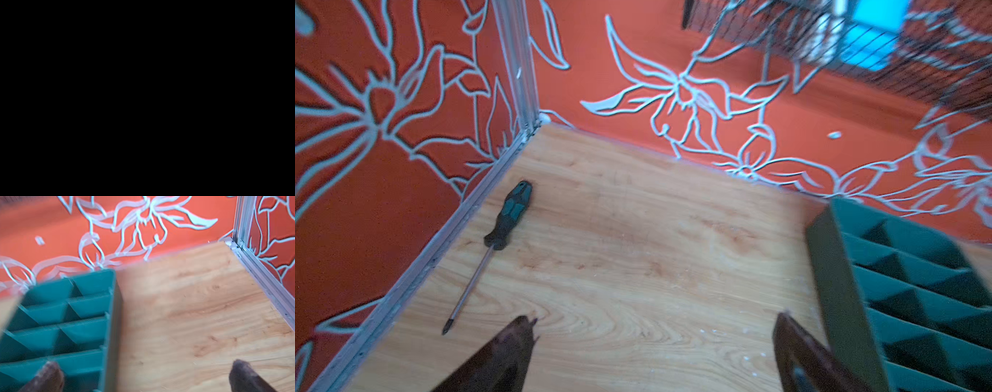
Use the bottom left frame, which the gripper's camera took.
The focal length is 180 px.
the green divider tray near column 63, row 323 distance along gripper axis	246 mm
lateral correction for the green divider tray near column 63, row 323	left
